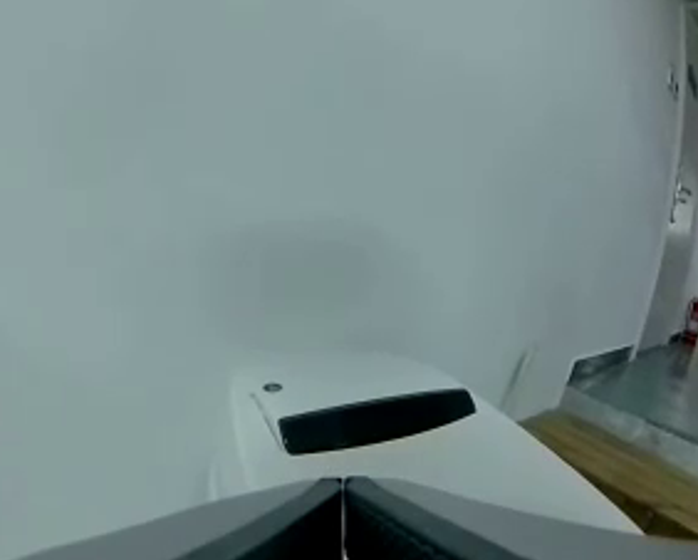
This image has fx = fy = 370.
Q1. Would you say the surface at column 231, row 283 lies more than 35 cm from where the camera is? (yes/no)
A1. Yes.

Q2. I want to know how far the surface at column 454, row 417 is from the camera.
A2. It's 46.5 cm away.

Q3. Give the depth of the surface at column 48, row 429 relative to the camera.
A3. Its depth is about 40.1 cm.

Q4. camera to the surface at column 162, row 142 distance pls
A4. I'd say 42.6 cm.

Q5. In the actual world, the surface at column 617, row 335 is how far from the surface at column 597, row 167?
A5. I'd say 83.7 cm.

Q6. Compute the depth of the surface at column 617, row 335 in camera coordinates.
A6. Somewhere near 144.9 cm.

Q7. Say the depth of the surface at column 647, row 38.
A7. It's 117.4 cm away.

